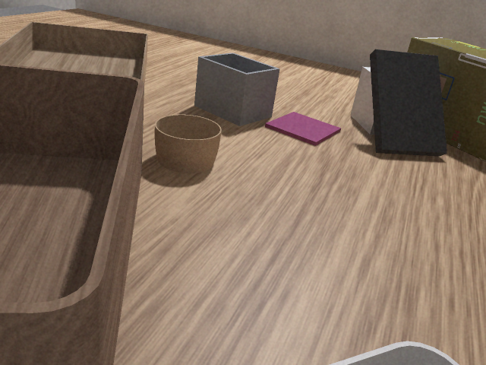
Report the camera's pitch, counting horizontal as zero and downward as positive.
Approximately 28 deg
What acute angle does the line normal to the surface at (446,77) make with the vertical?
Approximately 90 deg
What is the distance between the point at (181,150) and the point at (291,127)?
Approximately 17 cm
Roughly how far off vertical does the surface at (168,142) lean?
Approximately 1 deg
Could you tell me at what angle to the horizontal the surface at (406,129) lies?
Approximately 50 deg
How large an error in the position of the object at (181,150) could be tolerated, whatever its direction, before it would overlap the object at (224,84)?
Approximately 8 cm
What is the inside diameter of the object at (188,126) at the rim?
Approximately 5 cm
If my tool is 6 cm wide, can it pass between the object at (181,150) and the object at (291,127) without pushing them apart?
Yes
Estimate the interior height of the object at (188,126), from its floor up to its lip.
Approximately 3 cm
